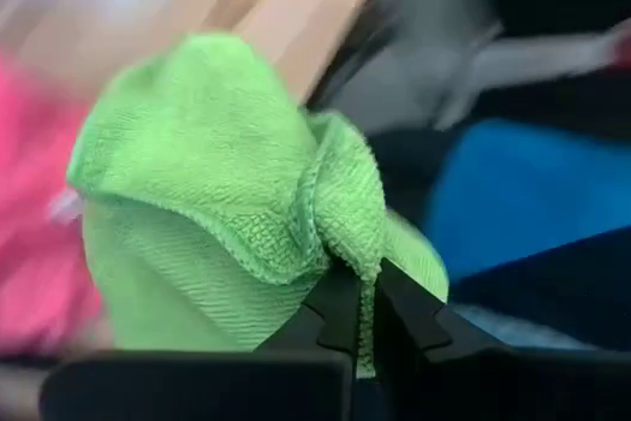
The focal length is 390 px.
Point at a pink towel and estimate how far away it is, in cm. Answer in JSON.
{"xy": [19, 296], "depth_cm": 26.9}
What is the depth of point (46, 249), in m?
0.28
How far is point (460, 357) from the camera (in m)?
0.06
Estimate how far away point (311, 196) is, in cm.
9.7
